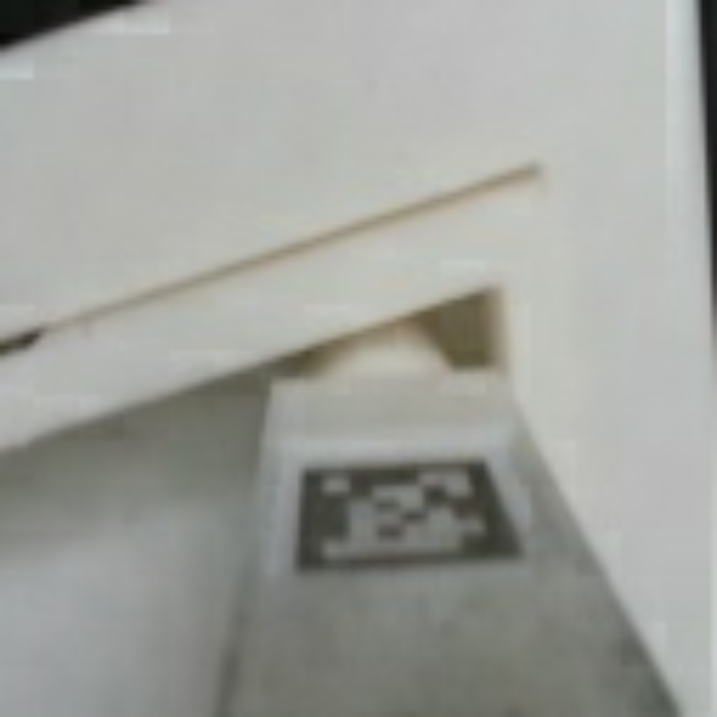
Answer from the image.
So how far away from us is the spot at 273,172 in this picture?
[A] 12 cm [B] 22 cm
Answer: A
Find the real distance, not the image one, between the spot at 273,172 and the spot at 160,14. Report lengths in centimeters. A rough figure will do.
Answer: 2 cm.
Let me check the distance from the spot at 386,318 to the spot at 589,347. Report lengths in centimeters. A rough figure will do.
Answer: 3 cm.
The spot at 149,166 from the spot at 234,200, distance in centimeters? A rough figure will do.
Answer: 1 cm.
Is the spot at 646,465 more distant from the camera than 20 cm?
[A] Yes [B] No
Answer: B
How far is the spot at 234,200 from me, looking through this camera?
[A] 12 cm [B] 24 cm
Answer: A
